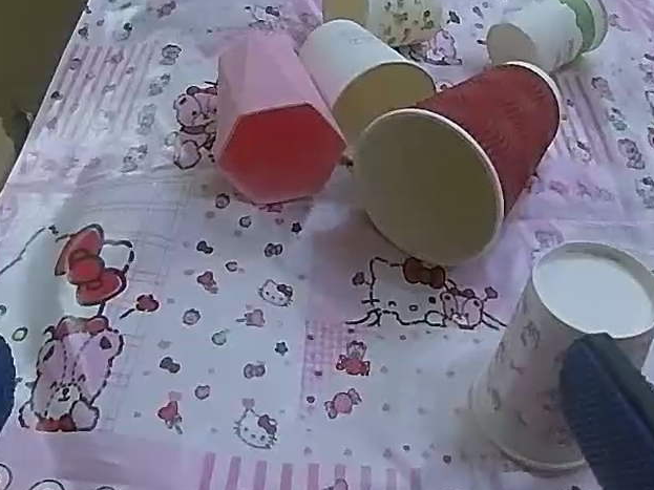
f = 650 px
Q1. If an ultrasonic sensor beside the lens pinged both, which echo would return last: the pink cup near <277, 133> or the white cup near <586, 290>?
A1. The pink cup

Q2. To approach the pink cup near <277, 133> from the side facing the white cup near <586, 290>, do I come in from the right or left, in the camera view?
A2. Right

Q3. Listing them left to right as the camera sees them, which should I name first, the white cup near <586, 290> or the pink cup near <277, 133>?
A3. The pink cup

